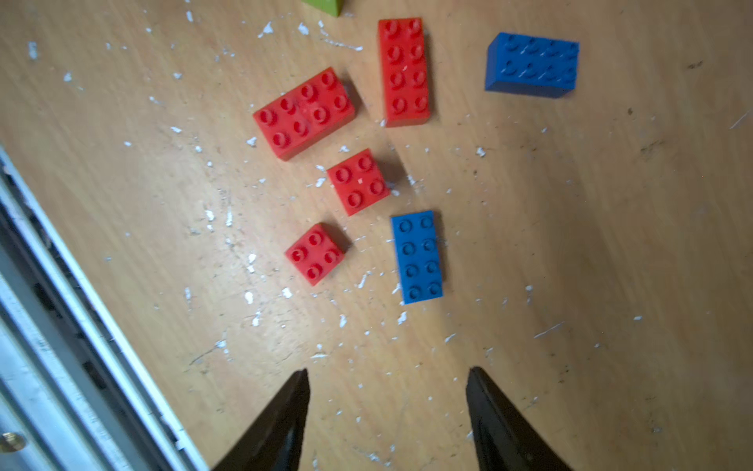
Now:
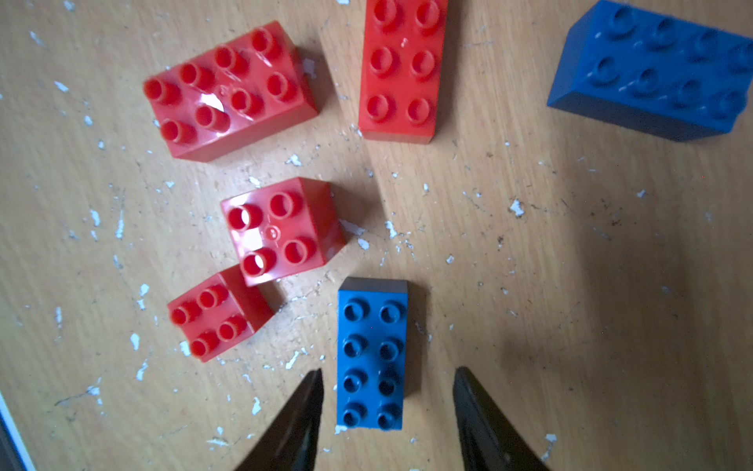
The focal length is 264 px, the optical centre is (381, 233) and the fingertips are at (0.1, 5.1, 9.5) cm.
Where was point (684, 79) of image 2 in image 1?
[546, 65]
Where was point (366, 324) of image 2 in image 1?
[412, 234]
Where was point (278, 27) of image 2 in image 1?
[332, 69]
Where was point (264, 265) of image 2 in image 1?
[359, 199]
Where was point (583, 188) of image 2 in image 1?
[513, 133]
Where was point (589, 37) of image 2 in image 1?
[498, 51]
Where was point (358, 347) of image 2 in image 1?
[410, 248]
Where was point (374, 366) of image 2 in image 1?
[421, 258]
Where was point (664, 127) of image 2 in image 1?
[546, 91]
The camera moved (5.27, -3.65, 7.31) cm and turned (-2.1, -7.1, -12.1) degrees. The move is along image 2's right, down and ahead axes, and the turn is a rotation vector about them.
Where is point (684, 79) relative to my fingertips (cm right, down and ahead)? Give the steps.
Same point in image 1: (546, 65)
Lens distortion: small, but non-square pixels can throw off triangulation
Depth by eye ≈ 9.5 cm
Right of the camera ≈ 11.0 cm
Down from the camera ≈ -5.2 cm
Offset = (right, down, depth) - fingertips = (11.0, -5.2, 9.5) - (0.1, 5.1, 9.5) = (10.9, -10.3, 0.0) cm
Is that point where the fingertips would close? no
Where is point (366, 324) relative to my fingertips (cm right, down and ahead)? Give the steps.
Same point in image 1: (412, 234)
Lens distortion: small
With the camera's turn undone = (412, 234) rotated by (2.1, 7.1, 12.1) degrees = (446, 234)
Shift in y = 234 - 324 = -90 px
Pixels from centre = 234 - 233 = 1 px
Depth = (focal length × move down - pixels from centre × move ahead) / shift = (264 × (-3.65) - 1 × 7.31) / (-90) = (-963.6 - 7.31) / (-90) = -970.91 / (-90) = 10.8 cm
Right of the camera ≈ -0.6 cm
Down from the camera ≈ 3.5 cm
Offset = (right, down, depth) - fingertips = (-0.6, 3.5, 10.8) - (0.1, 5.1, 9.5) = (-0.7, -1.6, 1.3) cm
Is that point where the fingertips would close? no
